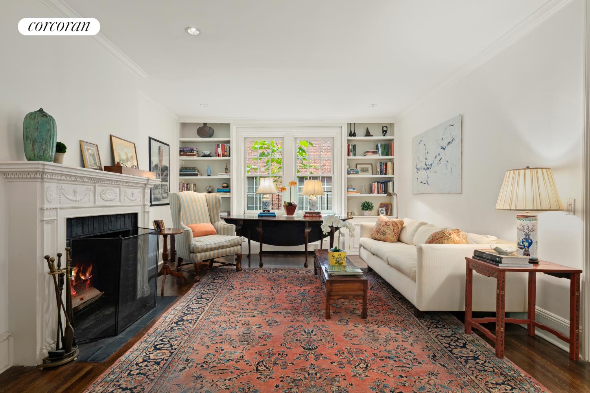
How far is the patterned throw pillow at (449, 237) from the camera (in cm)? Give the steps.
Endpoints: (425, 241), (467, 241)
True size ~ 38.6 cm
Apparent size = 467 - 425 = 42 px
Focal length ~ 310 px
Distance from the camera = focal length * true size / apparent size = 310 * 38.6 / 42 = 284.9 cm
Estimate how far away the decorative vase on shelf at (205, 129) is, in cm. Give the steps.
Endpoints: (196, 131), (214, 131)
True size ~ 33.3 cm
Apparent size = 214 - 196 = 18 px
Distance from the camera = focal length * true size / apparent size = 310 * 33.3 / 18 = 573.5 cm
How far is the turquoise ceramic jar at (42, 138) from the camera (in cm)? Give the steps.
Endpoints: (40, 108), (40, 161)
True size ~ 32.5 cm
Apparent size = 161 - 108 = 53 px
Distance from the camera = focal length * true size / apparent size = 310 * 32.5 / 53 = 190.1 cm
